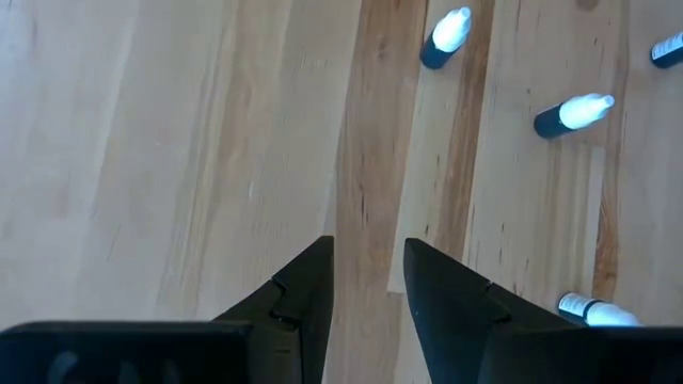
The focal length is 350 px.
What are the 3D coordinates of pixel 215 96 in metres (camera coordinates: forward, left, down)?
(0.213, 0.080, -0.062)

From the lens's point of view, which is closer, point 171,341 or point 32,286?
point 171,341

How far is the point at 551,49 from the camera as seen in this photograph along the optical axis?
0.234m

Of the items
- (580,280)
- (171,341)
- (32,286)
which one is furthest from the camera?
(580,280)

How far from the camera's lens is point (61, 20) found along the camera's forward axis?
8.21 inches

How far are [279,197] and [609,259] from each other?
0.219m

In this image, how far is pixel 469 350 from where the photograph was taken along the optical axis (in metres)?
0.066

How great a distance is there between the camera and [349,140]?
21.8 centimetres

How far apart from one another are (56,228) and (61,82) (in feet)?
0.288

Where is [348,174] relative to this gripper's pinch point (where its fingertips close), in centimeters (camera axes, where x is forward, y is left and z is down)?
(10.6, 0.7, -3.2)

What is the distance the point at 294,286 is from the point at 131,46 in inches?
8.50

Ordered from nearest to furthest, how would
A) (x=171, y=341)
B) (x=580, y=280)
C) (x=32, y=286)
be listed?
(x=171, y=341) < (x=32, y=286) < (x=580, y=280)

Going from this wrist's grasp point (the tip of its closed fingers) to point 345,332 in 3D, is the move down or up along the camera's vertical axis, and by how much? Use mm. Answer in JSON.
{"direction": "down", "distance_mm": 63}

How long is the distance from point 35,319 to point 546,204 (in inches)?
12.43

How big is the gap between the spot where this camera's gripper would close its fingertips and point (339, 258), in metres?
0.104

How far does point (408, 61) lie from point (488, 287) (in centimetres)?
18.7

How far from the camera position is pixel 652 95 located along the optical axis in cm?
23.7

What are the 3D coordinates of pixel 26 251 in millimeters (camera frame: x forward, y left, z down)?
(196, 183, 32)

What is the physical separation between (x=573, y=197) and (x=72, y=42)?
0.332 metres

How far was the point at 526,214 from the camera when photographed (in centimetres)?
22.3

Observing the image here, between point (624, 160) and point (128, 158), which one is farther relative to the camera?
point (624, 160)

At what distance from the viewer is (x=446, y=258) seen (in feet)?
0.291

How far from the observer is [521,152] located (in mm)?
226

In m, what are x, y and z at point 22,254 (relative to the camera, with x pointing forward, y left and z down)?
(0.196, 0.184, 0.034)

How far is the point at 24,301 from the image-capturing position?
7.64 inches

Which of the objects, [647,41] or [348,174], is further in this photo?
[647,41]

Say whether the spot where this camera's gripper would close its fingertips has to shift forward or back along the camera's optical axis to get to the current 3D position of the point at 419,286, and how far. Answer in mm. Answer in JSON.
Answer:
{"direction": "back", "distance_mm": 19}
